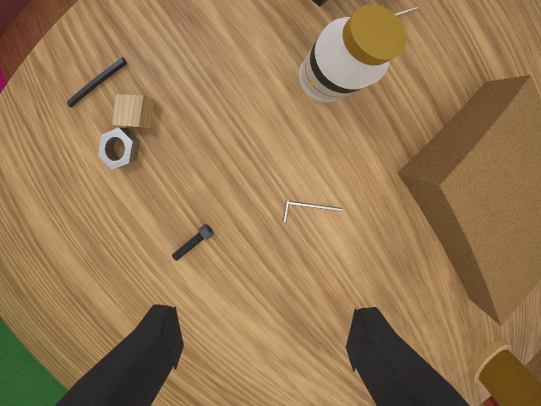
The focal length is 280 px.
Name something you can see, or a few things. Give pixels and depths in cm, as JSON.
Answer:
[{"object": "block", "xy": [133, 111], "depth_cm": 19.1}, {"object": "nut", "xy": [110, 151], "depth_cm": 21.4}, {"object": "hex key", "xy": [308, 205], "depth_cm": 24.0}, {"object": "bolt", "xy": [193, 241], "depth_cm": 23.5}, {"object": "box", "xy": [487, 193], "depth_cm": 17.7}, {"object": "bottle", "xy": [352, 53], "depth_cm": 12.0}]

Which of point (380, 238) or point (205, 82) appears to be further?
point (380, 238)

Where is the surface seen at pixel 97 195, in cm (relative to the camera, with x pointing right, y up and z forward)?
(-16.6, 0.7, 23.0)

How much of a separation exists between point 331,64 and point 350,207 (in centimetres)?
14.0

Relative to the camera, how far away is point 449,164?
0.181m

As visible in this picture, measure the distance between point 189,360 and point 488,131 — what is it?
1.237 feet

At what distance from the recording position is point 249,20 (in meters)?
0.202

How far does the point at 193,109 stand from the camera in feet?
0.716

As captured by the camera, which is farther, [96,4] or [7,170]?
[7,170]

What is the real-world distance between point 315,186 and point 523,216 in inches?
8.30

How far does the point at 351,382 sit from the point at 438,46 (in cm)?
41.1

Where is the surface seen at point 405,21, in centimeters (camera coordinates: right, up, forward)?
(13.1, 17.6, 20.5)

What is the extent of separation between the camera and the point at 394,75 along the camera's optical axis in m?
0.218

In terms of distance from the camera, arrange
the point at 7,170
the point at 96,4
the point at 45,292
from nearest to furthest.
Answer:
the point at 96,4 < the point at 7,170 < the point at 45,292

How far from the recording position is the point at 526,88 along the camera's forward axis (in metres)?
0.157

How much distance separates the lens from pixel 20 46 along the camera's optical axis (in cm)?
76.6

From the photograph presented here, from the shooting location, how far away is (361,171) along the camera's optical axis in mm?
238

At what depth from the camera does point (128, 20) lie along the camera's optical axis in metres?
0.194
